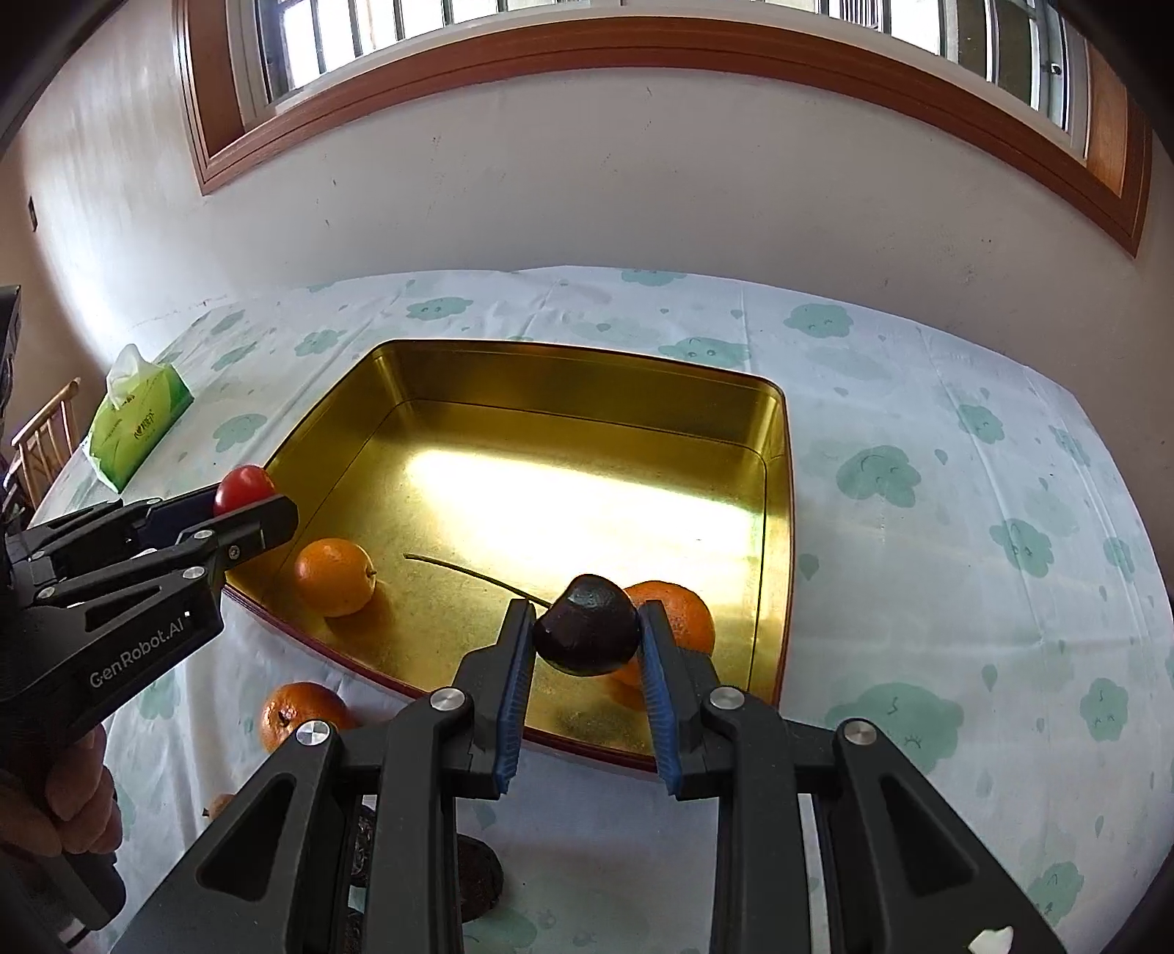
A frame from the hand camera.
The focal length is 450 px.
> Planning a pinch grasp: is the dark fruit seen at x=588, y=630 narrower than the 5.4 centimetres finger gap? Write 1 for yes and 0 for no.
1
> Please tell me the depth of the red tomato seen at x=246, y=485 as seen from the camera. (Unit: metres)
0.141 metres
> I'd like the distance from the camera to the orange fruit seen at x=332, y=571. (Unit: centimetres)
16.9 centimetres
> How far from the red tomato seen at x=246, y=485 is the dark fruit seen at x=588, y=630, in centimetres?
14.3 centimetres
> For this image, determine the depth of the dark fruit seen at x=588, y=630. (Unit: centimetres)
10.7 centimetres
